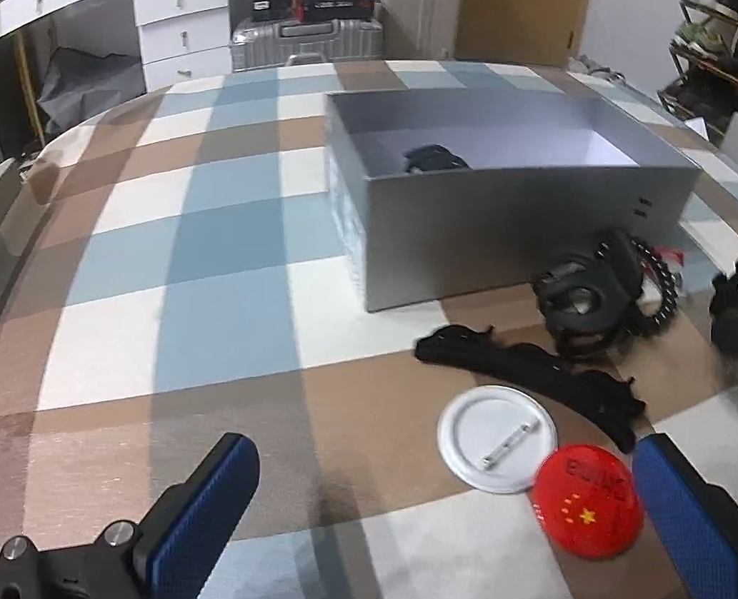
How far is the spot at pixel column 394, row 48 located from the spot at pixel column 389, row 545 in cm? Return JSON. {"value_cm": 161.4}
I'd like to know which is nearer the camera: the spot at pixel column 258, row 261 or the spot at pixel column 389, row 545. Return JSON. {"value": "spot at pixel column 389, row 545"}
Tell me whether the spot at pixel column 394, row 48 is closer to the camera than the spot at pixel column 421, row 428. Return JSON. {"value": false}
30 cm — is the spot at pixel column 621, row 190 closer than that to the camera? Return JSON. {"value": true}
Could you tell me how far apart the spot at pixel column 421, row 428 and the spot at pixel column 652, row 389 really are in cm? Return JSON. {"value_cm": 10.2}
